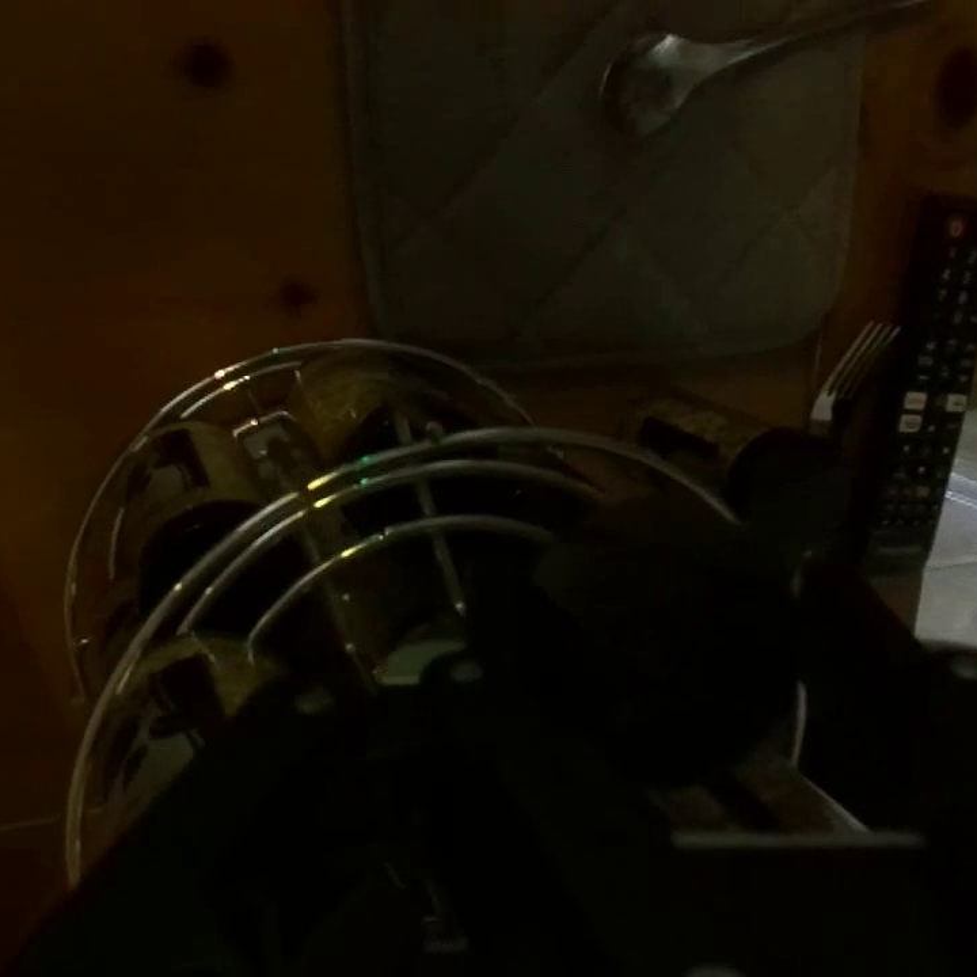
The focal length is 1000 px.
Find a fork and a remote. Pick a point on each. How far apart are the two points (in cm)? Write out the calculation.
Fork: pixel (875, 337), depth ~ 42.7 cm
Remote: pixel (912, 429), depth ~ 43.8 cm
Difference in the image plane ~ 4.4 cm
Depth difference = 43.8 - 42.7 = 1.1 cm
Distance = sqrt(difference in the image plane**2 + depth difference**2) = sqrt(4.4**2 + 1.1**2) = 4.5 cm
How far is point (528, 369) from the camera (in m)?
0.385
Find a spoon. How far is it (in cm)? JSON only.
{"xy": [665, 63], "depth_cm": 35.0}
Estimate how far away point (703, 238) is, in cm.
39.0
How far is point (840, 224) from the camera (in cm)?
41.2
